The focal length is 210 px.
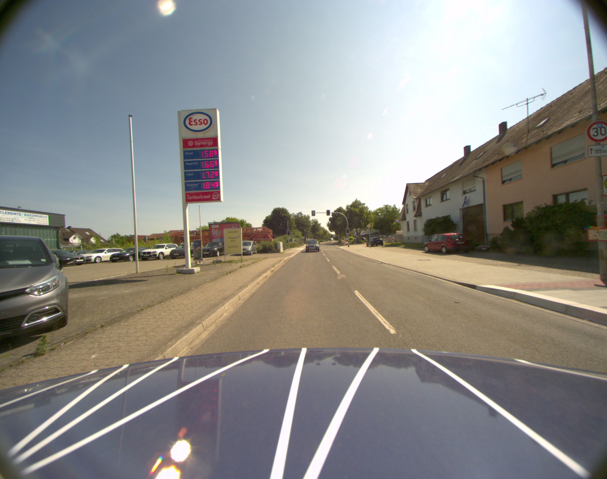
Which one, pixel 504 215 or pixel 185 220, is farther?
pixel 504 215

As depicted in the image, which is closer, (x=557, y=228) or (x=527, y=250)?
(x=557, y=228)

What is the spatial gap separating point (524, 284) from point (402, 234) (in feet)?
120

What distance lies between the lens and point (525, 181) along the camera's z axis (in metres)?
14.3

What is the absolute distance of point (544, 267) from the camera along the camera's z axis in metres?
8.67

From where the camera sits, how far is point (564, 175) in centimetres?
1190

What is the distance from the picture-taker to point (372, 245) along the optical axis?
33153mm

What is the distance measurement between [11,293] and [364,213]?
5890 cm

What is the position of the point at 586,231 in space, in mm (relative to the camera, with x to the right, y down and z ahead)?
(12627, -463, 9537)

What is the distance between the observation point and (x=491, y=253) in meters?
14.0

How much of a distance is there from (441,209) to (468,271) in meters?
19.7

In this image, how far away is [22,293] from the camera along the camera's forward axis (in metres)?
3.04

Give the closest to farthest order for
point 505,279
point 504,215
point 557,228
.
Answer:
point 505,279 → point 557,228 → point 504,215

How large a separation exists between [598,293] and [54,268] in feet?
38.9

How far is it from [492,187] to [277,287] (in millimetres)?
19804

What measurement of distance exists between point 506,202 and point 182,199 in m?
21.5

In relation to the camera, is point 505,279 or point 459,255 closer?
point 505,279

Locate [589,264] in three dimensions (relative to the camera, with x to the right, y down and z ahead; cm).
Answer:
(1147, 91, 860)

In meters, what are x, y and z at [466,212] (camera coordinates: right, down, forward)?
(16.65, -3.05, 21.89)

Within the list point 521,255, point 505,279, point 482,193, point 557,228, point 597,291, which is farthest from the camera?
point 482,193

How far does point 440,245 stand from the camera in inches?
623

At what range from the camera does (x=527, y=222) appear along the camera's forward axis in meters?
11.7

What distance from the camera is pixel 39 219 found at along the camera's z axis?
20863 millimetres
